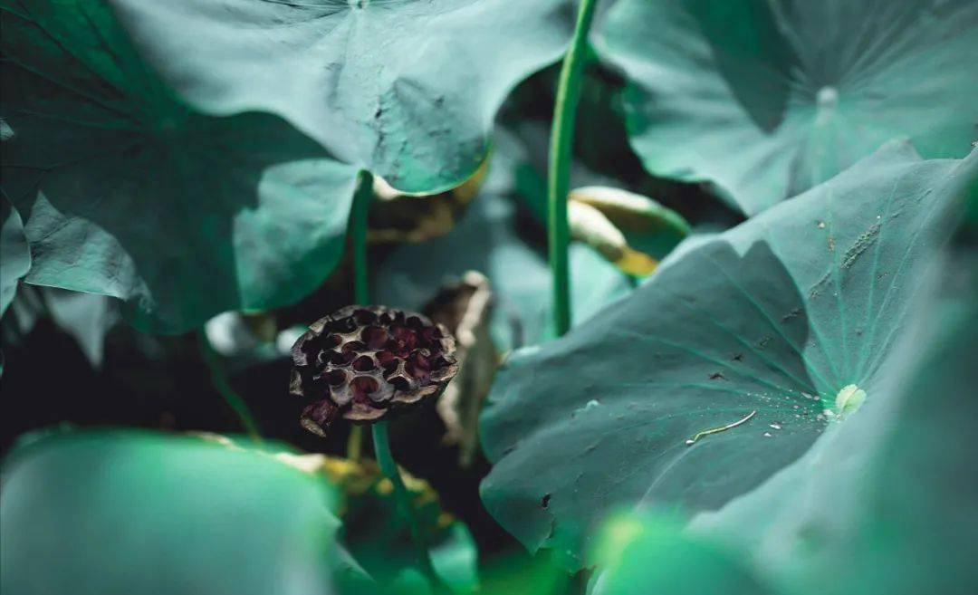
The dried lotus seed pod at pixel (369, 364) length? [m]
0.095
